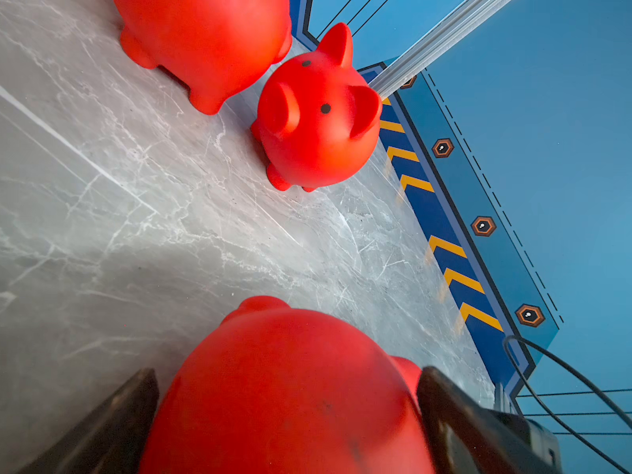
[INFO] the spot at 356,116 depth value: 7.6 in
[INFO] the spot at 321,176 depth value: 8.4 in
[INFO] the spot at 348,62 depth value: 8.0 in
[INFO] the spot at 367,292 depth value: 11.5 in
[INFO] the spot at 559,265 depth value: 23.5 in
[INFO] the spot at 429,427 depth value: 3.8 in
